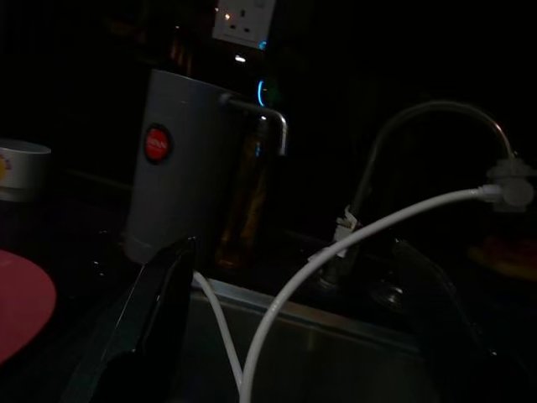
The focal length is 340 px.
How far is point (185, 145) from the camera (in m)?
0.39
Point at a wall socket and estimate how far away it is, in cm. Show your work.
Location: (243, 20)
Edge pixels: (216, 13), (269, 25)
Apparent span = √((269 − 216)² + (25 − 13)²) = 54 px
Actual span ≈ 8.0 cm
Distance = focal length × actual span / apparent span = 340 × 8.0 / 54 = 50.4 cm
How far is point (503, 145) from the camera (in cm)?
38.5
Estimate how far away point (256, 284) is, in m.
0.48
